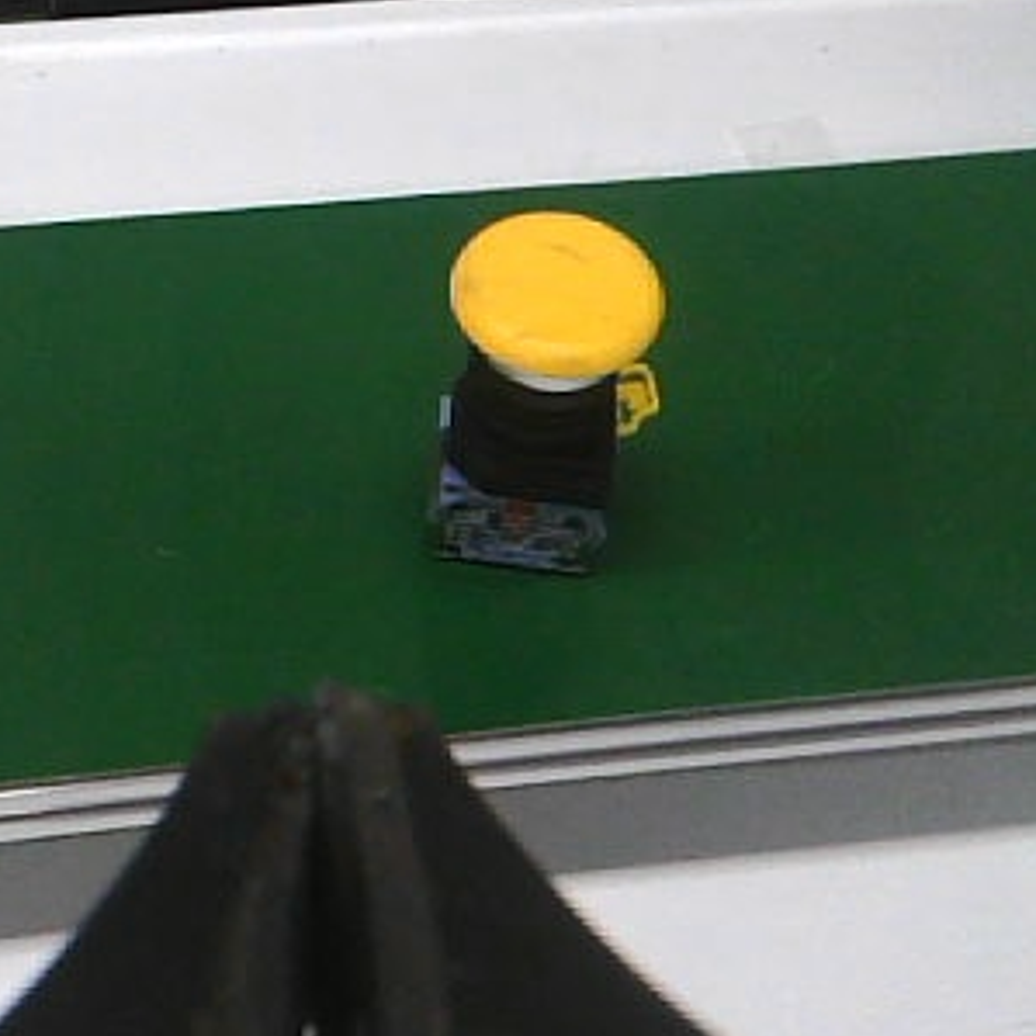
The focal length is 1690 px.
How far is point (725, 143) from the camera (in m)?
0.53
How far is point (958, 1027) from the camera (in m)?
0.36
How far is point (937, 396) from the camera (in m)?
0.38
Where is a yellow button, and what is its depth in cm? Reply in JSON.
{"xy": [559, 299], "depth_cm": 30.2}
